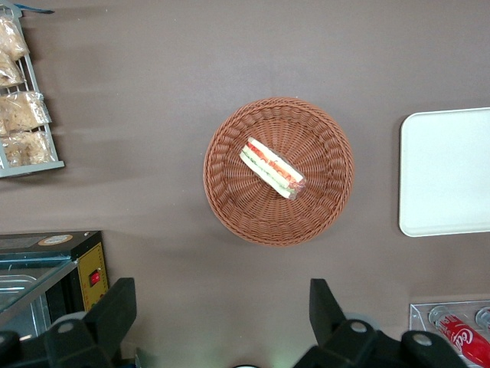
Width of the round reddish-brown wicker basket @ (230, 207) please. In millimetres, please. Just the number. 292
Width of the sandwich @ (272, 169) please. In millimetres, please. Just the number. 51
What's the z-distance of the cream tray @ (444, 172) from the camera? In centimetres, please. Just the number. 62.6
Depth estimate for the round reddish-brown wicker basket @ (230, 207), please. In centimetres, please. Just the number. 62.0
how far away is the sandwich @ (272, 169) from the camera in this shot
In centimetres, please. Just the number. 53.3
